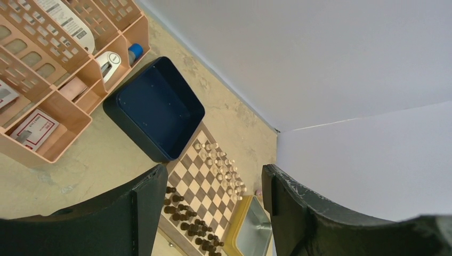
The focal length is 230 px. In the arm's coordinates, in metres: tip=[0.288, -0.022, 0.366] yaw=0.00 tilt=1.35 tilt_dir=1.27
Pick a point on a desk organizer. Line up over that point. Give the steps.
Desk organizer: pixel (44, 58)
Spot straight below the gripper: (35, 195)
Error right in the picture ≈ -0.046 m, ignoring height (the point only appears right of the landing spot because of the viewpoint)
Error up in the picture ≈ 0.216 m
Picture right, in the arm's axes = (cos(yaw), sin(yaw)) = (cos(0.00), sin(0.00)) = (1.000, 0.000)
Picture up, in the arm's axes = (-sin(yaw), cos(yaw)) = (0.000, 1.000)
Move = error right * picture right + error up * picture up = -0.046 * (1.000, 0.000) + 0.216 * (0.000, 1.000) = (-0.046, 0.216) m
Target = tip + move = (0.288, -0.022) + (-0.046, 0.216) = (0.242, 0.194) m
Distance to move = sqrt((-0.046)^2 + 0.216^2) = 0.221 m
Lined up already (within 0.02 m)? 0.221 >= 0.02, so no
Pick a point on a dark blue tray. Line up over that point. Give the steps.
Dark blue tray: pixel (154, 108)
Spot straight below the gripper: (35, 195)
Error right in the picture ≈ 0.181 m
Error up in the picture ≈ 0.218 m
Picture right, in the arm's axes = (cos(yaw), sin(yaw)) = (cos(0.00), sin(0.00)) = (1.000, 0.000)
Picture up, in the arm's axes = (-sin(yaw), cos(yaw)) = (0.000, 1.000)
Move = error right * picture right + error up * picture up = 0.181 * (1.000, 0.000) + 0.218 * (0.000, 1.000) = (0.181, 0.218) m
Target = tip + move = (0.288, -0.022) + (0.181, 0.218) = (0.469, 0.196) m
Distance to move = sqrt(0.181^2 + 0.218^2) = 0.283 m
Lined up already (within 0.02 m)? 0.283 >= 0.02, so no
